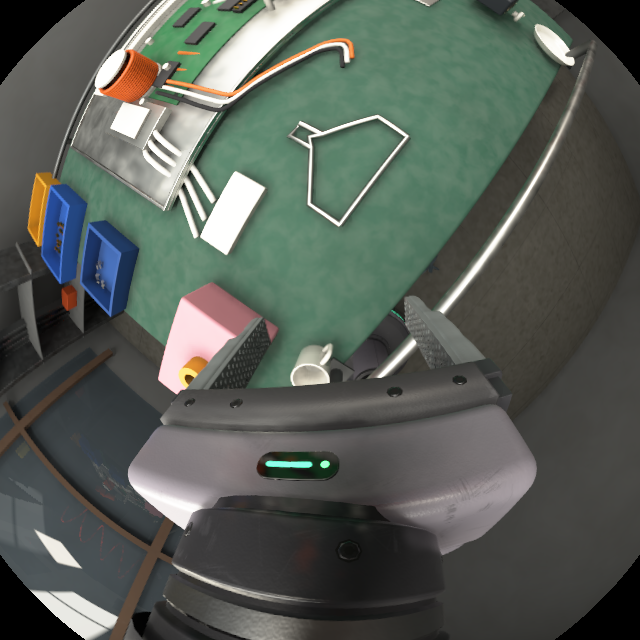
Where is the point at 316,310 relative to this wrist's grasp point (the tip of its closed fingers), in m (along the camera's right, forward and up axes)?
(-0.020, 0.389, 0.024)

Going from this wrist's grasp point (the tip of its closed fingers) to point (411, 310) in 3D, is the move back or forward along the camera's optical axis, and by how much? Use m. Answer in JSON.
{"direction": "back", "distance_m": 0.033}

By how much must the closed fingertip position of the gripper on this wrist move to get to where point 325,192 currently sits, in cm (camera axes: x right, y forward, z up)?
(0.1, 28.1, 27.6)

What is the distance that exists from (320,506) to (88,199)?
107.8 cm

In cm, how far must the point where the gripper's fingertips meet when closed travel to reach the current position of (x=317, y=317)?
39.7

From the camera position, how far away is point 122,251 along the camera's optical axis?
49.2cm

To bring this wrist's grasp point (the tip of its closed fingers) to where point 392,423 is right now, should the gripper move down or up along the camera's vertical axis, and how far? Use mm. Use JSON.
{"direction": "down", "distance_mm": 26}

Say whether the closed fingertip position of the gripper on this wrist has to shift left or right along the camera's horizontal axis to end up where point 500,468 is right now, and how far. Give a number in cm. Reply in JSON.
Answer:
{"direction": "right", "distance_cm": 2.5}

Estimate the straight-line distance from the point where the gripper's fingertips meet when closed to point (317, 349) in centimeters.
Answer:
40.9

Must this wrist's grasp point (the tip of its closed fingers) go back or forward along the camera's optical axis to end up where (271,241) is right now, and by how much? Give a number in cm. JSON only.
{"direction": "forward", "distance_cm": 33.6}

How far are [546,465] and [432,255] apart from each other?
1990mm

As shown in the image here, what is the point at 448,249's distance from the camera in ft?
3.698

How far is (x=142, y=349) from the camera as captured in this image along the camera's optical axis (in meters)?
1.654

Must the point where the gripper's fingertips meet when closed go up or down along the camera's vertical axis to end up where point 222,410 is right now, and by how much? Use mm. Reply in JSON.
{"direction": "down", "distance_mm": 29}

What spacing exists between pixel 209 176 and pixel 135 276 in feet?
1.317

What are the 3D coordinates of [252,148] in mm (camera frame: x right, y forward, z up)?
(-155, 437, 394)

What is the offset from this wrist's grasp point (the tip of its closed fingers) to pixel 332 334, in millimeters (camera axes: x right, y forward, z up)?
(20, 409, -35)

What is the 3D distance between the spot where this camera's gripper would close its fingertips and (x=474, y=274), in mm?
273

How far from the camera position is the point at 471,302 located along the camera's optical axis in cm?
122.0

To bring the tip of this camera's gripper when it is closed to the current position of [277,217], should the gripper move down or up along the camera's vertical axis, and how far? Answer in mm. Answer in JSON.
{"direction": "up", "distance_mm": 231}
